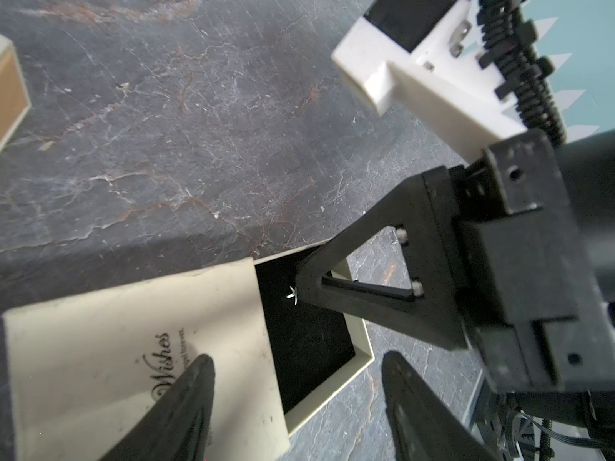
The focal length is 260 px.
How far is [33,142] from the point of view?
0.104 metres

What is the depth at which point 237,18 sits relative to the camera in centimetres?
19.4

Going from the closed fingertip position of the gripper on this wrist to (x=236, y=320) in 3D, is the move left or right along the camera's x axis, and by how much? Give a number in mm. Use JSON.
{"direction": "left", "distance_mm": 26}

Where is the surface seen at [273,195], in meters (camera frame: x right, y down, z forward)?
(-0.024, -0.023, 0.180)

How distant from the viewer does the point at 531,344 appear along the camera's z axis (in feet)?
0.271

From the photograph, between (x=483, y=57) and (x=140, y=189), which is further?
(x=140, y=189)

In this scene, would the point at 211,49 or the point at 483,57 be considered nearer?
the point at 483,57

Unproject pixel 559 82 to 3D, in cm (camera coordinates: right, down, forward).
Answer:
(43.0, -23.9, 45.5)

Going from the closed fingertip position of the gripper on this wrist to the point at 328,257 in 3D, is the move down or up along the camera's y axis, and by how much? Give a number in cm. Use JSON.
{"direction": "up", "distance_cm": 3.6}

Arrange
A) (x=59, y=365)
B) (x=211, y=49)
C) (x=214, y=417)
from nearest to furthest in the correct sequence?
(x=59, y=365), (x=214, y=417), (x=211, y=49)

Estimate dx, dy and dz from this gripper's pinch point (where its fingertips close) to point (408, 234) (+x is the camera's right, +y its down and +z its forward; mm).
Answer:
(46, -47, 12)

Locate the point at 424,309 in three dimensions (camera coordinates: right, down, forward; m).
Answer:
(0.048, 0.031, 0.110)

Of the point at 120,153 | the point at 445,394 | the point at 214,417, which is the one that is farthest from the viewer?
the point at 445,394

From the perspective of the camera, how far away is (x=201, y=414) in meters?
0.084

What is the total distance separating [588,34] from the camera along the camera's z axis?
419 mm

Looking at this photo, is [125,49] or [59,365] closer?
[59,365]

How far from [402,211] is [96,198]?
0.137 metres

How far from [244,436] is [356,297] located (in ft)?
0.227

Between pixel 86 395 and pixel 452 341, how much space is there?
127 millimetres

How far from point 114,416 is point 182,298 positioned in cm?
3.7

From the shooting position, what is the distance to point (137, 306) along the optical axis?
0.087 m

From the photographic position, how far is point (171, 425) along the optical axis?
0.072 metres

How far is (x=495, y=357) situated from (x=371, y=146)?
0.225m

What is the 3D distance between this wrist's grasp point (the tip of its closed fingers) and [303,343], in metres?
0.047

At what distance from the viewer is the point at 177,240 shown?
0.435ft

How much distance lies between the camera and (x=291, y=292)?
145 millimetres

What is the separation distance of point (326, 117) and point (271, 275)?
16.1 cm
